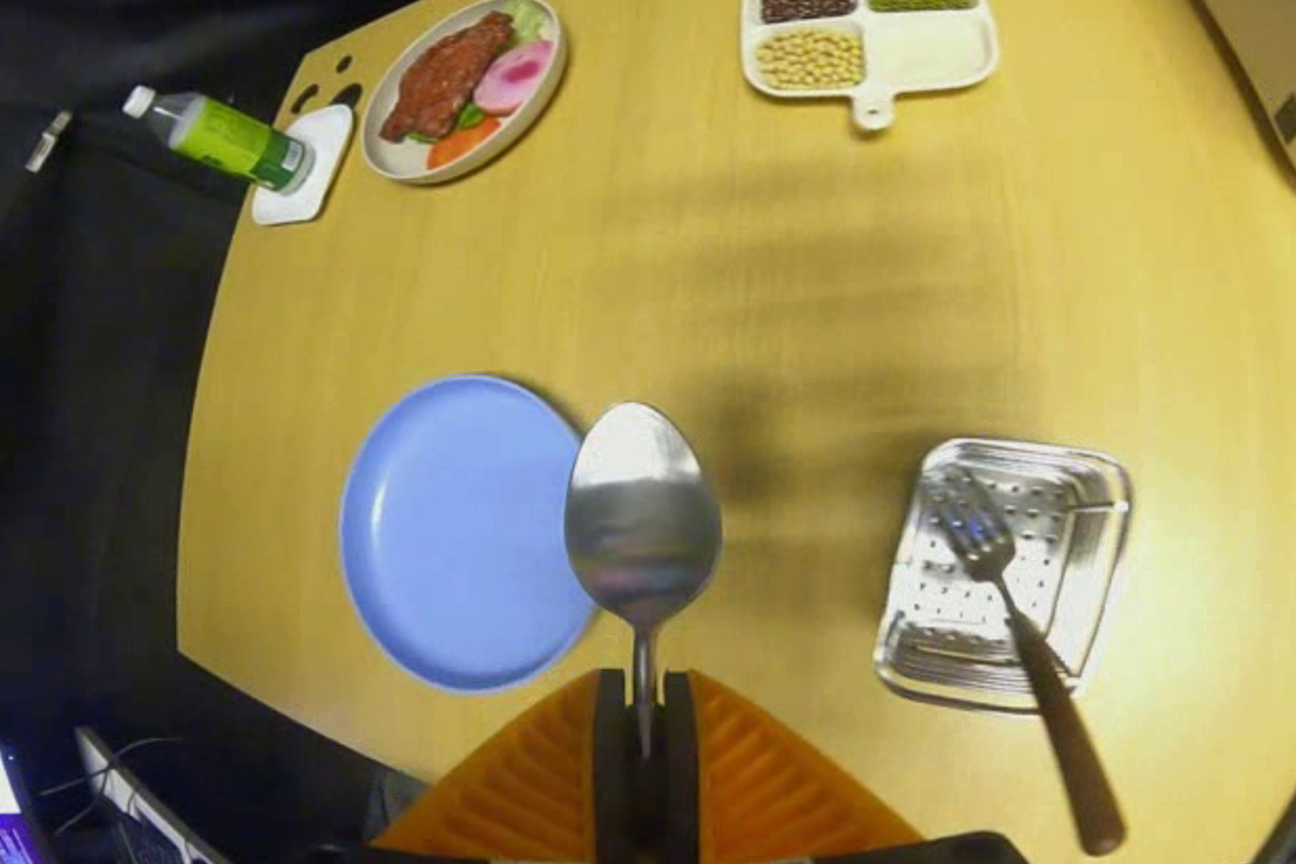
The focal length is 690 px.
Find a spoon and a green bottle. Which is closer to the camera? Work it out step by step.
Spoon: pixel (642, 529), depth ≈ 13.8 cm
Green bottle: pixel (223, 135), depth ≈ 49.4 cm
Depths: 13.8 < 49.4
Answer: spoon
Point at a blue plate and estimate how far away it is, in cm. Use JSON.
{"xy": [454, 529], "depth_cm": 41.4}
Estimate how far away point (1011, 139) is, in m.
0.311
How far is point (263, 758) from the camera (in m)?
0.983
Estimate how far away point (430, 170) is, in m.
0.492
